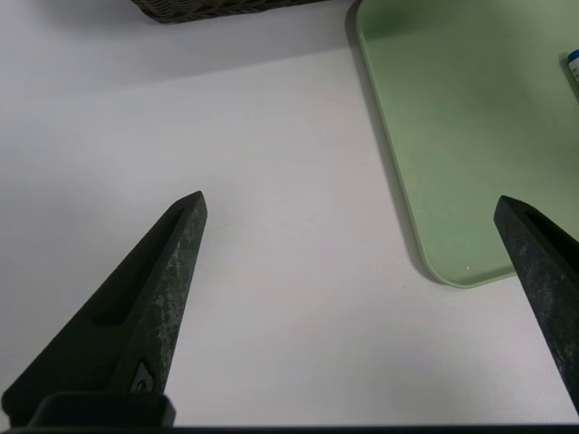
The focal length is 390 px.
camera to point column 264, row 222 distance pls -> 31.4 cm
Between point column 236, row 134 and point column 275, row 414, what's the distance? -> 22.1 cm
Please tell me whether point column 485, row 352 or point column 551, row 247 is farther from the camera. -> point column 485, row 352
If I drew a straight line from point column 485, row 352 to point column 264, row 222, how long would it be? -> 20.7 cm
Next: point column 275, row 414 or point column 491, row 62, which is closer to the camera? -> point column 275, row 414
